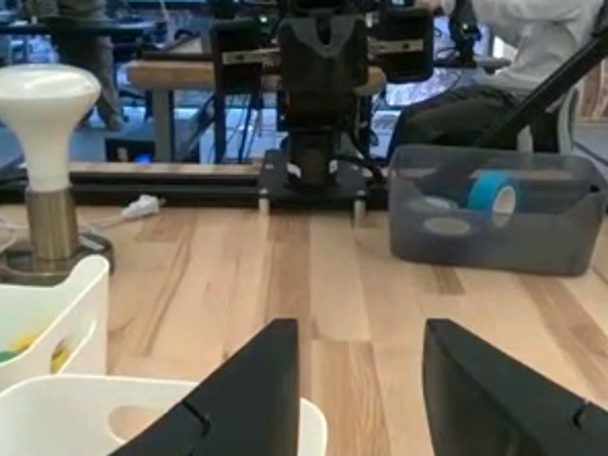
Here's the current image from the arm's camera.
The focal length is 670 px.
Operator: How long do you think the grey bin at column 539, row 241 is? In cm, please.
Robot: My estimate is 18.5 centimeters.
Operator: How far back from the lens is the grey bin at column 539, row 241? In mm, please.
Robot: That's 591 millimeters.
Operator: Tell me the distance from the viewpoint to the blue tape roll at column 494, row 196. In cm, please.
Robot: About 63.6 centimeters.
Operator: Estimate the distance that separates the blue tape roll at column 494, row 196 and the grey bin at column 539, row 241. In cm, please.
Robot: I get 6.8 centimeters.
